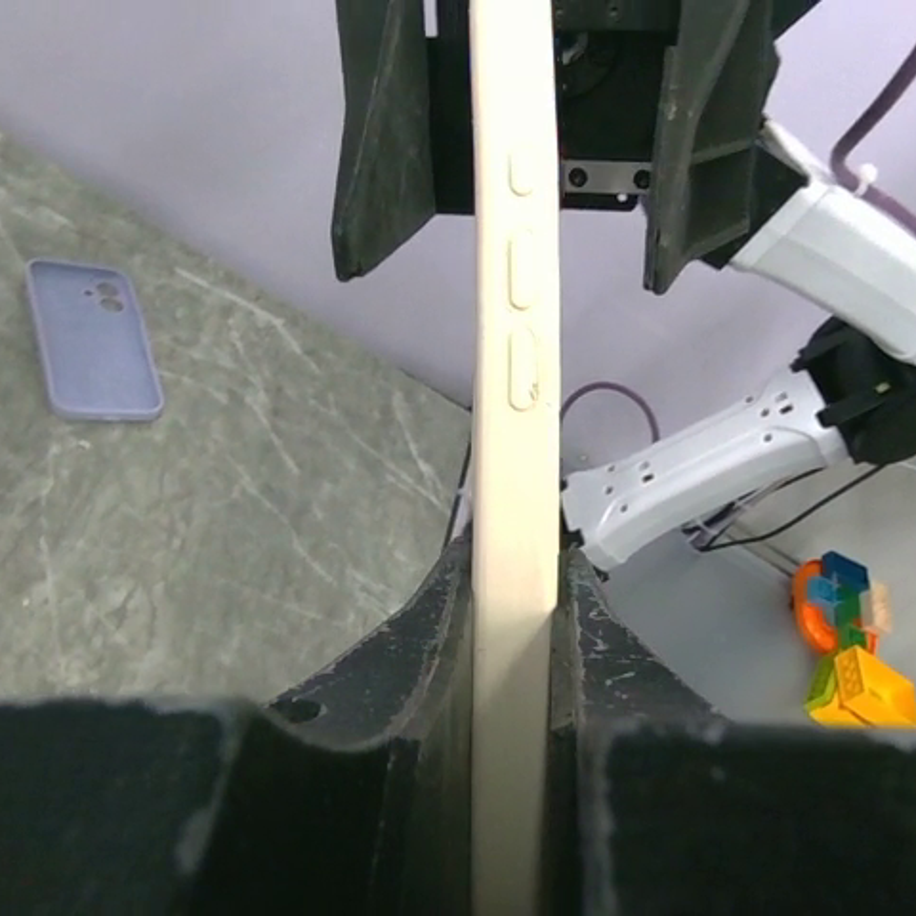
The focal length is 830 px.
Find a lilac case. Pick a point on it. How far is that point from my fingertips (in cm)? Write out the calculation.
Where the fingertips would meet: pixel (526, 560), depth ≈ 14.9 cm
Lilac case: pixel (83, 296), depth ≈ 64.9 cm
Forward = object depth - fingertip depth = 64.9 - 14.9 = 50.0 cm
Right of the fingertips ≈ -37.3 cm
Down from the fingertips ≈ -15.0 cm
Total distance = √(forward² + right² + down²) = √(50.0² + (-37.3)² + (-15.0)²) = 64.2 cm
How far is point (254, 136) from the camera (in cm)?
73.0
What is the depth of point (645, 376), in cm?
87.5
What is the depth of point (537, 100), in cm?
11.3
